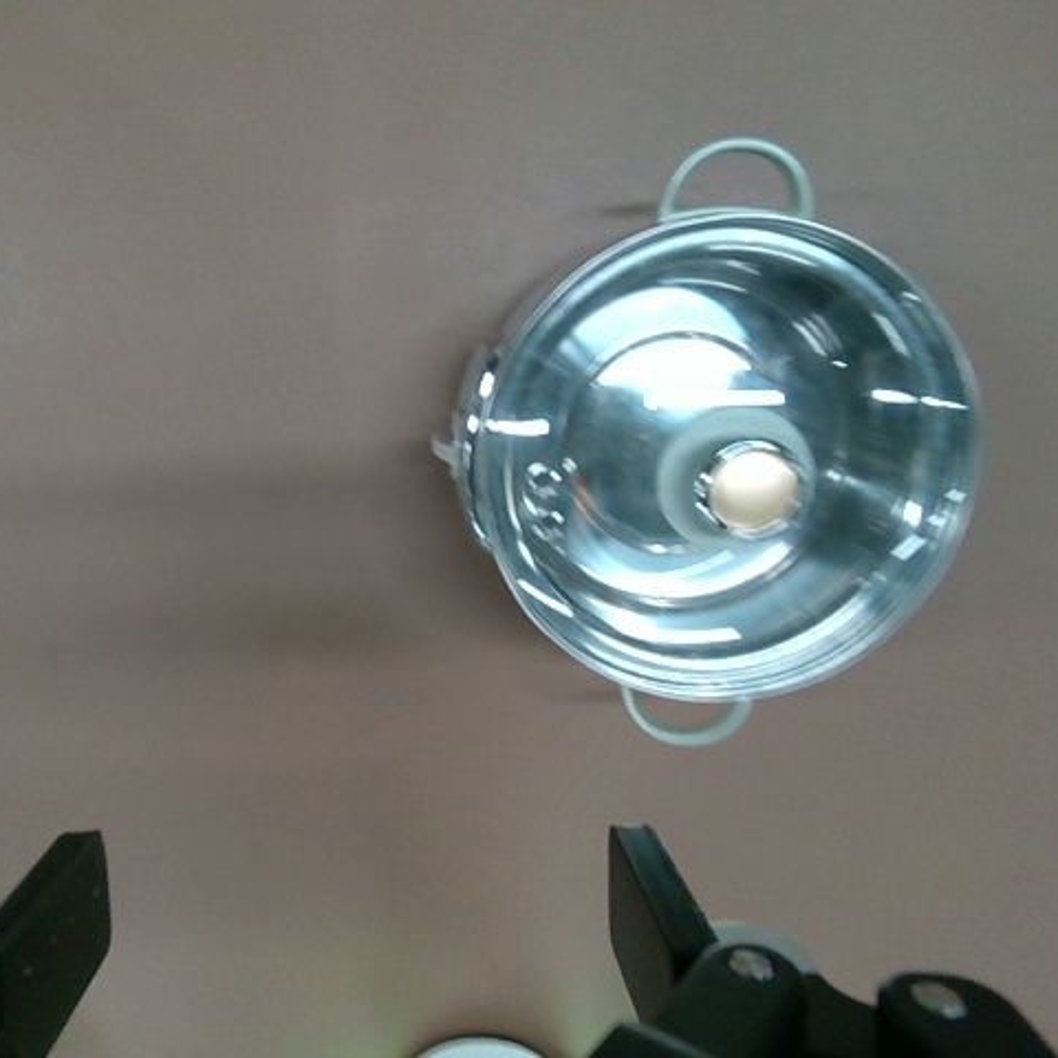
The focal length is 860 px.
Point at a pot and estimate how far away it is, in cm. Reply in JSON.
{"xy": [721, 505], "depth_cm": 37.4}
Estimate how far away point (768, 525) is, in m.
0.378
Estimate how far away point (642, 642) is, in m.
0.472
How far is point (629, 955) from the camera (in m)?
0.134
